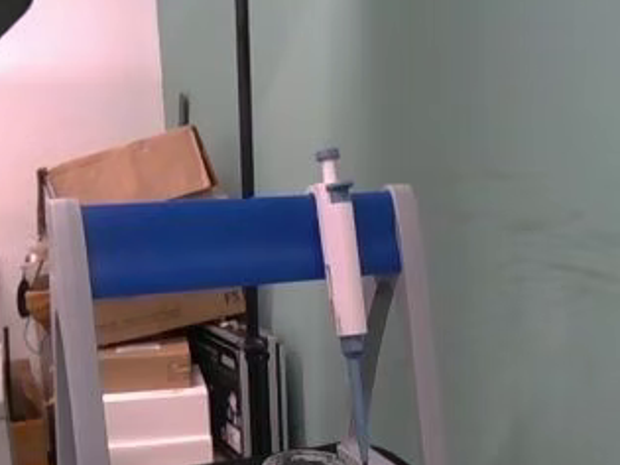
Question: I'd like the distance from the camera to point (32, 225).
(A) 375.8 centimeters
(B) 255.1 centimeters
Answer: B

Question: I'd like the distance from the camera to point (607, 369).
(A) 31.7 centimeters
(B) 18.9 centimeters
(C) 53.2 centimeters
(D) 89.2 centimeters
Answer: D

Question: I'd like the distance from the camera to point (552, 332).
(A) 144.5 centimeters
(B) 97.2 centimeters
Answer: B

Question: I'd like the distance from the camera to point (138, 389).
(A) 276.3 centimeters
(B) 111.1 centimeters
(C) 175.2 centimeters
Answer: C

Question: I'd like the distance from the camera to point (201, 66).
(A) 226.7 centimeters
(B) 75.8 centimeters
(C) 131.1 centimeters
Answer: A

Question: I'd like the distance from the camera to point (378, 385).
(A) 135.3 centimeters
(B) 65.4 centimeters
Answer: A

